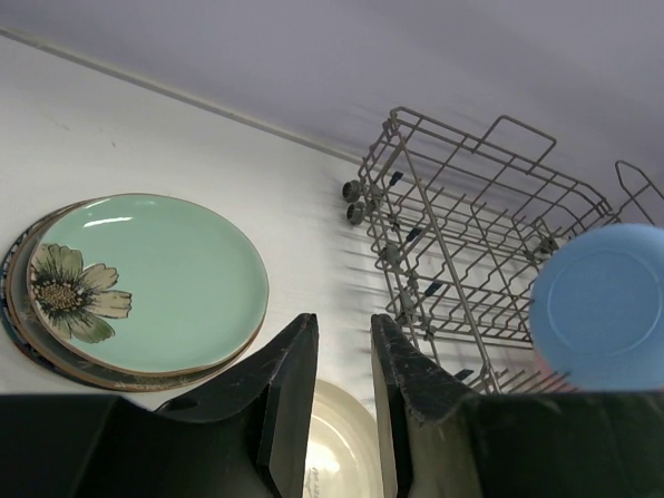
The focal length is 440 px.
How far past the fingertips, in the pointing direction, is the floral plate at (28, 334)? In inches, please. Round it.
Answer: Estimated 4 inches.
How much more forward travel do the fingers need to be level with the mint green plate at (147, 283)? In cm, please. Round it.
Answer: 16 centimeters in the pointing direction.
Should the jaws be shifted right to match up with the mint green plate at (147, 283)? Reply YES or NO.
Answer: NO.
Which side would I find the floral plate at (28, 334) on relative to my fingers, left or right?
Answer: Hmm, left.
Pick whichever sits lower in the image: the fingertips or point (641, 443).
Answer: In the image, point (641, 443) appears lower than the fingertips.
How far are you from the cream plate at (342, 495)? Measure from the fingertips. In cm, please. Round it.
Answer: Around 33 centimeters to the cream plate at (342, 495).
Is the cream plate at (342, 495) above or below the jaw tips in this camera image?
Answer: In the camera image, the cream plate at (342, 495) is below the jaw tips.
